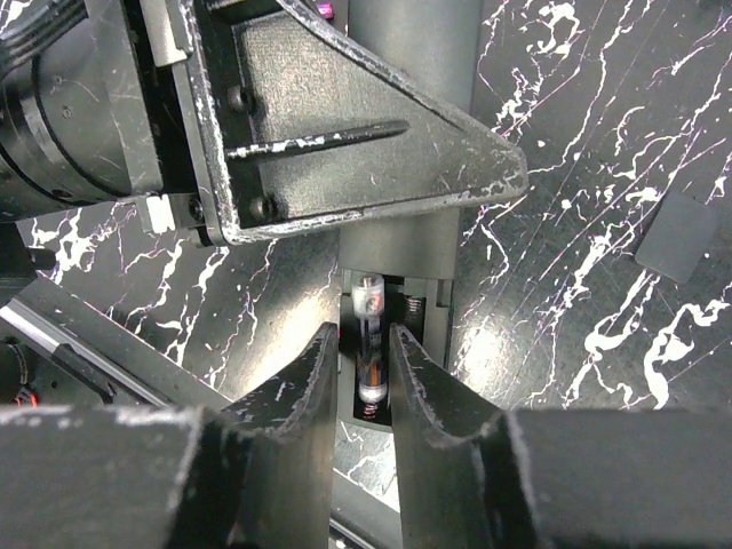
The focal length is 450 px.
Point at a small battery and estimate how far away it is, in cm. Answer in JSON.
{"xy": [367, 294], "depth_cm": 13.9}
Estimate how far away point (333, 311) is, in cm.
34.7
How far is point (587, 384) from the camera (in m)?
0.313
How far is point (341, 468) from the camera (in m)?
0.338
